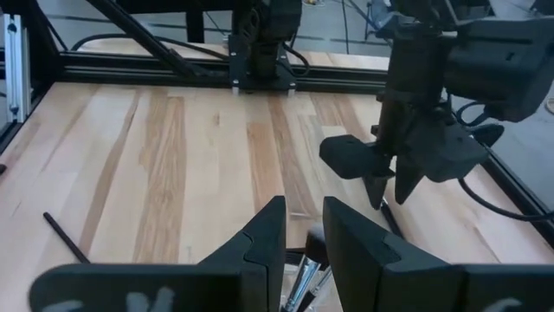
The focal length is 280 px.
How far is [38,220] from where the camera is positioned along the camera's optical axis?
300 millimetres

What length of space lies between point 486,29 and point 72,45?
25.15 inches

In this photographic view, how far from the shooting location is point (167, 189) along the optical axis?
1.158 ft

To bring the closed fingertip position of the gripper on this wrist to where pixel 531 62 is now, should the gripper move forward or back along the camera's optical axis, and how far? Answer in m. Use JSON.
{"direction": "forward", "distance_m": 0.088}

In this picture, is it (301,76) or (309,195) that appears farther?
(301,76)

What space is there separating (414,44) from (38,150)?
1.508 feet

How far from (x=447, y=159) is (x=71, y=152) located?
0.44 m

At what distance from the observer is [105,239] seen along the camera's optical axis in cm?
29.7

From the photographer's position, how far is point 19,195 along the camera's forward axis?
0.32 m

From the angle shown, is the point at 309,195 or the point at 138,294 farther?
the point at 309,195

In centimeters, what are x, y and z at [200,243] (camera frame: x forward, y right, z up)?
(31.0, -8.6, -9.5)

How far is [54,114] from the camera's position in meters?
0.41

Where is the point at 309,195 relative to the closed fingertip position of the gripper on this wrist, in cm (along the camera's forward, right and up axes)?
(27.0, 3.1, -3.3)

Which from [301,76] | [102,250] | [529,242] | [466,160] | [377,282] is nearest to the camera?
[377,282]

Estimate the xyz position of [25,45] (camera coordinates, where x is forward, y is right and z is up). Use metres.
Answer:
(0.399, -0.361, 0.160)

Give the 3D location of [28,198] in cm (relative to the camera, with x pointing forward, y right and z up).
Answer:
(31.6, -28.3, -4.7)

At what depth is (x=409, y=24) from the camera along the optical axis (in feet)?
0.84

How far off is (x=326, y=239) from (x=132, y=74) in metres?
0.50

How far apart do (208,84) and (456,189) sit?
0.45 metres

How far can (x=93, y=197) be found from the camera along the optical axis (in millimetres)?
329

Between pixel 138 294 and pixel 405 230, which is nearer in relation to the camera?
pixel 138 294

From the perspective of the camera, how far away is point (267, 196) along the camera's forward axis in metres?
0.37

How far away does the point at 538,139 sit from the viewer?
2.13 metres

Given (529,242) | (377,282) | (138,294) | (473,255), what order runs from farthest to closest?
(529,242)
(473,255)
(377,282)
(138,294)

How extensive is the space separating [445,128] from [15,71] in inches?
21.67

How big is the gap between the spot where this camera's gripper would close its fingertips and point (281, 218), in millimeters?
26

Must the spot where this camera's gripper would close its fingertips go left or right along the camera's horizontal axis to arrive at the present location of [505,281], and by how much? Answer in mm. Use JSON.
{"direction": "right", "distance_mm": 19}
